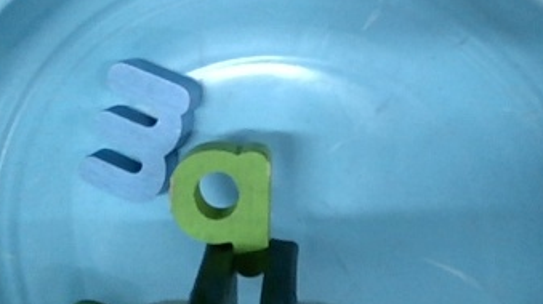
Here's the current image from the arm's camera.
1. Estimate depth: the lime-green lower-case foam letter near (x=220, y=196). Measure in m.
About 0.167 m from the camera.
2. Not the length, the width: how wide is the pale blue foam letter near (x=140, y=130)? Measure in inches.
Just about 1.0 in.
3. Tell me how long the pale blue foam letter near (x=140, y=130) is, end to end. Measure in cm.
My estimate is 3.8 cm.
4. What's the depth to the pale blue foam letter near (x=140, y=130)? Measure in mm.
Around 166 mm.
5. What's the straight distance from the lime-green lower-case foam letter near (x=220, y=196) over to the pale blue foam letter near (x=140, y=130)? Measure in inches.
1.1 in
